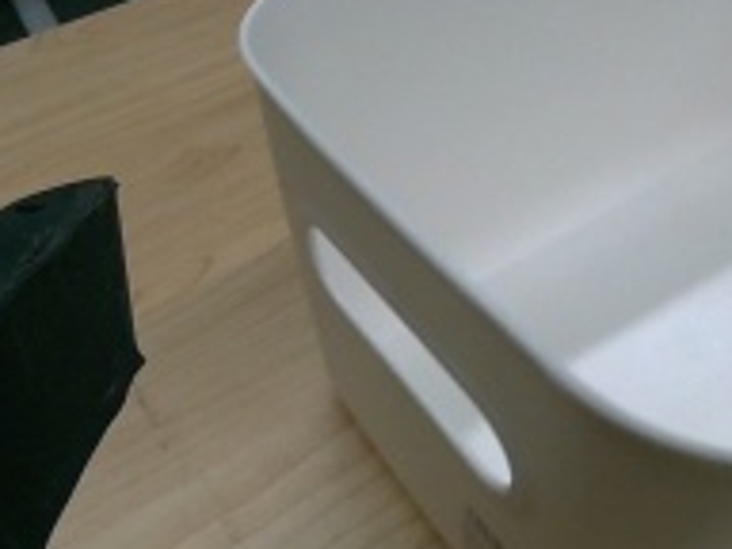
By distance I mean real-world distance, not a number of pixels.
Please estimate how far the spot at pixel <650, 261> lies from the spot at pixel <28, 28>. No need to be exact. ~178 cm
So how far away from us is the spot at pixel <337, 516> in this picture? No need to be exact. ~28 cm
Measure the straight-line distance from the spot at pixel <203, 329> to the spot at pixel <310, 245>. No need to be exact. ~12 cm
What distance is there between the spot at pixel <123, 512> and the spot at pixel <337, 516>? No need to be exact. ~7 cm
